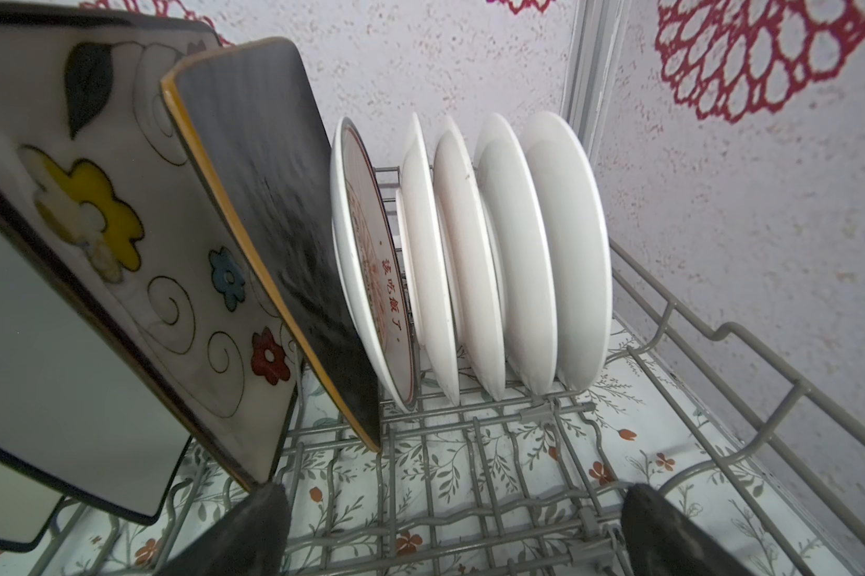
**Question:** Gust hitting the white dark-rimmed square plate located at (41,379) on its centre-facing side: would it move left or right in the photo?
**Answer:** left

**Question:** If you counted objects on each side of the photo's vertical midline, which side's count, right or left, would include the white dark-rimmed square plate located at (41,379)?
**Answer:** left

